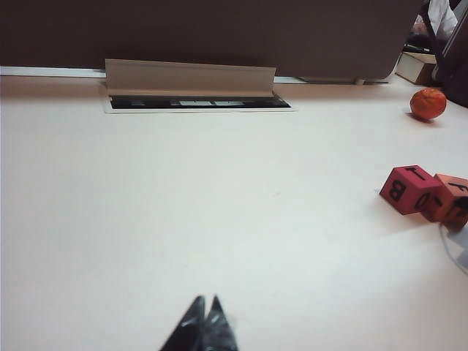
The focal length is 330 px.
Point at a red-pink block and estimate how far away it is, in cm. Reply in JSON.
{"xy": [410, 186], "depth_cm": 46.7}
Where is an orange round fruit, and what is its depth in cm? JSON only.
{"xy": [428, 102], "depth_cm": 78.7}
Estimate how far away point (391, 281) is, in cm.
37.7
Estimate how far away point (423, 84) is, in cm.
109.8
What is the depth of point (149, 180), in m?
0.442
